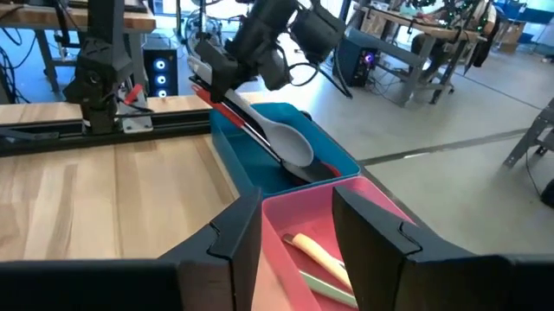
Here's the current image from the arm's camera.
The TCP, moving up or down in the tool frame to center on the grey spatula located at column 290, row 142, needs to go 103 mm down.
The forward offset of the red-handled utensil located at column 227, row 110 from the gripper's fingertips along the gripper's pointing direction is 420 mm.
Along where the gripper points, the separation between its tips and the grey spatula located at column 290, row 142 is 387 mm.
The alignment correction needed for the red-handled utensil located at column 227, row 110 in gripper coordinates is 101 mm to the left and 52 mm down.
